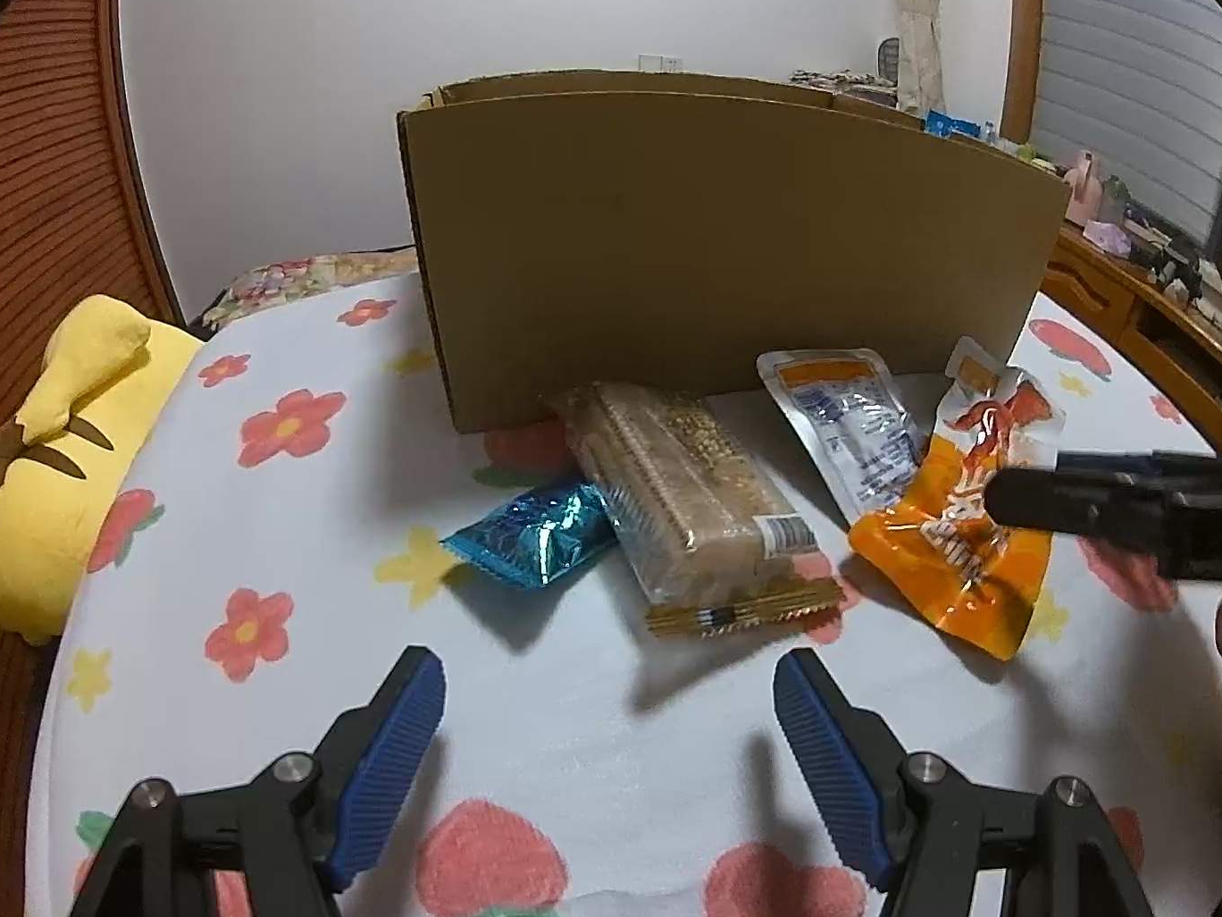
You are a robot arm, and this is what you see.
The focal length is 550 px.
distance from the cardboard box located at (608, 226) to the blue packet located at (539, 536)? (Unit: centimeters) They're about 9.8 cm apart.
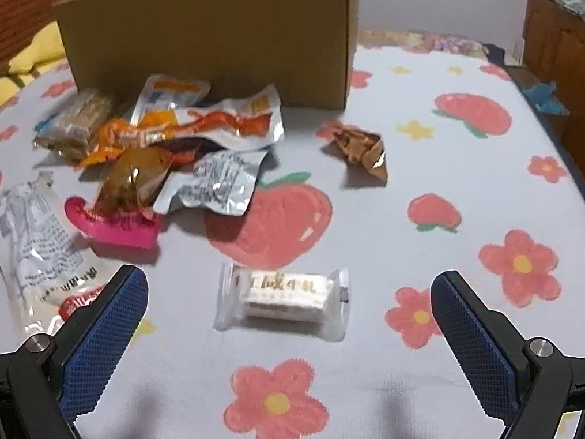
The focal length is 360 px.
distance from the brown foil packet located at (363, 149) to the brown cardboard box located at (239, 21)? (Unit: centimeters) They're about 14.3 cm apart.
